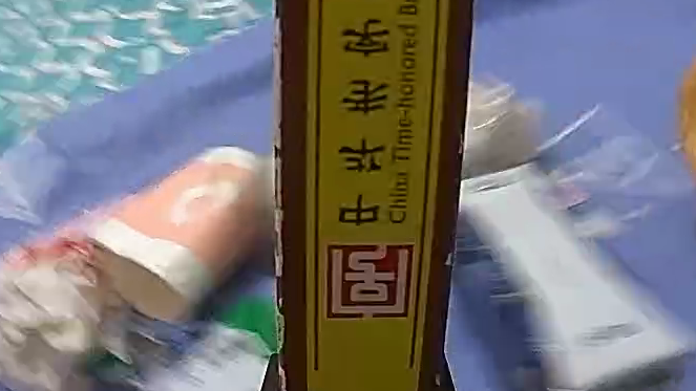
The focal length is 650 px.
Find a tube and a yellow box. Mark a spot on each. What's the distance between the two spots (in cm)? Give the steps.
Tube: at (568, 292), depth ≈ 19.5 cm
Yellow box: at (376, 188), depth ≈ 7.4 cm
Offset across the image ≈ 7.0 cm
Depth offset = 19.5 − 7.4 = 12.1 cm
Distance = √(offset across the image² + depth offset²) = √(7.0² + 12.1²) = 14.0 cm
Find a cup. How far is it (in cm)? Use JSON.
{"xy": [185, 230], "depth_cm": 27.3}
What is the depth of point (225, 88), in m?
0.474
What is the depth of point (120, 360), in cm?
24.5
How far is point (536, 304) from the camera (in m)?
0.196
